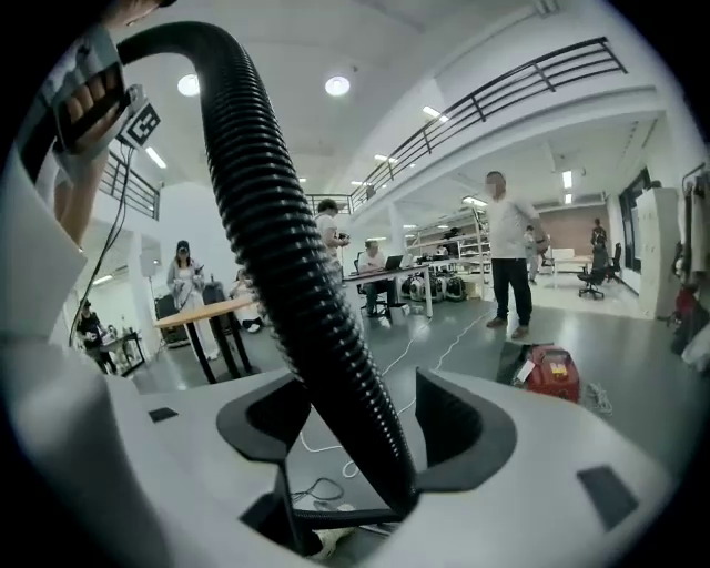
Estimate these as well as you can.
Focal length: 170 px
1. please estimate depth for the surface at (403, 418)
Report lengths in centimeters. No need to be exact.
80 cm, roughly.
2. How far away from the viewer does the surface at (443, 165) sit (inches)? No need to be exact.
I'd say 99 in.
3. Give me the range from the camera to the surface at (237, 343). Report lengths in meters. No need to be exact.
I'd estimate 1.45 m.
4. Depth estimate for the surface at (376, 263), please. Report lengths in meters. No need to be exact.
It's roughly 2.76 m from the lens.
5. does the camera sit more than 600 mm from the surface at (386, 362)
yep
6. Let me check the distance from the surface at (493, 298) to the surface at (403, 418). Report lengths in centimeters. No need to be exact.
Estimated: 281 cm.
